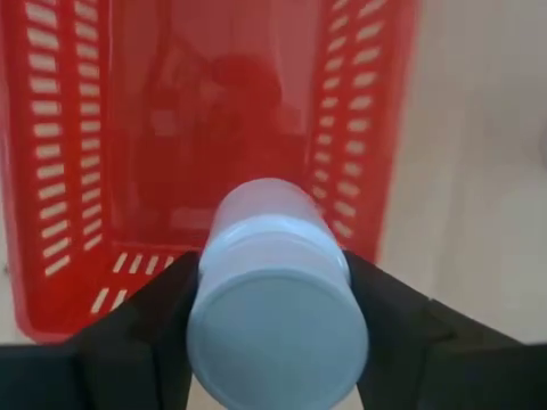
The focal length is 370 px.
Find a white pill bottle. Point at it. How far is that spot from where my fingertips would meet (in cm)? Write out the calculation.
Where the fingertips would meet: pixel (262, 268), depth ≈ 10.9 cm
White pill bottle: pixel (277, 329), depth ≈ 6.9 cm
Forward = object depth - fingertip depth = 6.9 - 10.9 = -4.0 cm
Right of the fingertips ≈ -0.1 cm
Down from the fingertips ≈ 0.5 cm
Total distance = sqrt(forward^2 + right^2 + down^2) = sqrt((-4.0)^2 + (-0.1)^2 + 0.5^2) = 4.0 cm
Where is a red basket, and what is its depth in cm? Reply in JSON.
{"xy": [171, 98], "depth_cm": 15.5}
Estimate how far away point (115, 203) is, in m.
0.17
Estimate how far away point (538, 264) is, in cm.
17.0
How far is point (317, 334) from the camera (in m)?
0.07
